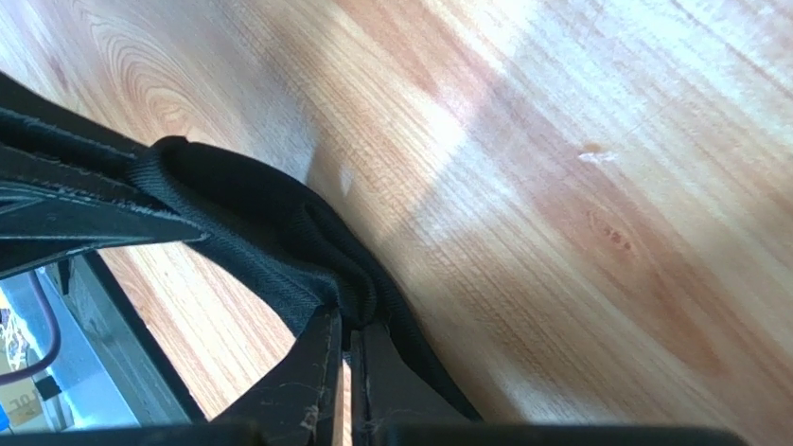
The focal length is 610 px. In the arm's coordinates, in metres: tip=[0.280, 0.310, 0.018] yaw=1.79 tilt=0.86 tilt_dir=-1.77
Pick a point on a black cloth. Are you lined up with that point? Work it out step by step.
Black cloth: pixel (279, 240)
Going straight down, the gripper lands at: (371, 312)
Error right in the image ~ -0.020 m
Error up in the image ~ 0.018 m
Image right, in the arm's axes = (cos(yaw), sin(yaw)) = (cos(1.79), sin(1.79)) = (-0.217, 0.976)
Image up, in the arm's axes = (-sin(yaw), cos(yaw)) = (-0.976, -0.217)
Move = error right * image right + error up * image up = -0.020 * (-0.217, 0.976) + 0.018 * (-0.976, -0.217) = (-0.013, -0.023) m
Goal = tip + move = (0.280, 0.310) + (-0.013, -0.023) = (0.267, 0.287) m
Distance to move = sqrt((-0.013)**2 + (-0.023)**2) = 0.026 m
Lined up (within 0.02 m)? 0.026 >= 0.02, so no
